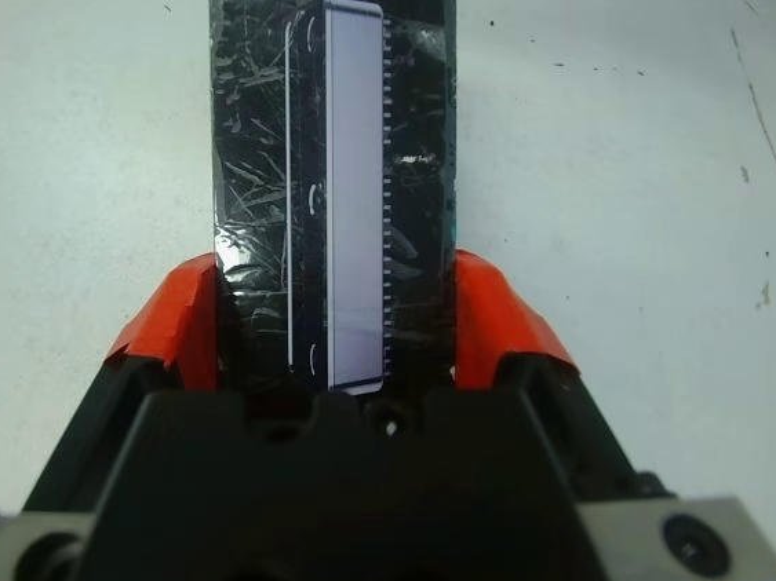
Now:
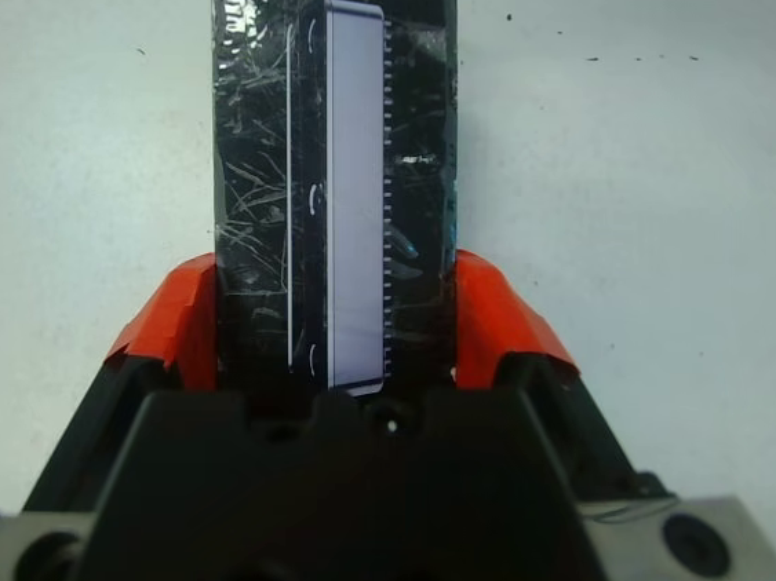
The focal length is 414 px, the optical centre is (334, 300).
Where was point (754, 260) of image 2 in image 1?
[700, 228]
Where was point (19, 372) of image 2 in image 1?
[32, 266]
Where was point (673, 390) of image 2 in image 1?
[632, 326]
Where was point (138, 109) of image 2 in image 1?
[172, 45]
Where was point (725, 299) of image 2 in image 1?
[676, 256]
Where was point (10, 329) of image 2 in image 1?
[27, 226]
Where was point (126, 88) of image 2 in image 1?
[162, 27]
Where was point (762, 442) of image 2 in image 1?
[708, 378]
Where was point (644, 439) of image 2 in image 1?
[607, 366]
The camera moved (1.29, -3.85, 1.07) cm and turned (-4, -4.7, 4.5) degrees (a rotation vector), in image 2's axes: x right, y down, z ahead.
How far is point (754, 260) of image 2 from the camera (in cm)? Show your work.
In image 1: (700, 228)
Lens distortion: too large to triangulate
Depth by eye ≈ 13.9 cm
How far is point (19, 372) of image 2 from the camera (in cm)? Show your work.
In image 1: (32, 266)
Lens distortion: small
Corrected for the turn = (32, 266) rotated by (4, 4.7, -4.5) degrees = (77, 261)
Shift in y = 261 - 372 = -111 px
Pixels from centre = 261 - 300 = -39 px
Depth = (focal length * move down - pixels from centre * move ahead) / shift = (414 * (-3.85) - (-39) * 1.07) / (-111) = (-1593.9 - (-41.73)) / (-111) = -1552.17 / (-111) = 14.0 cm
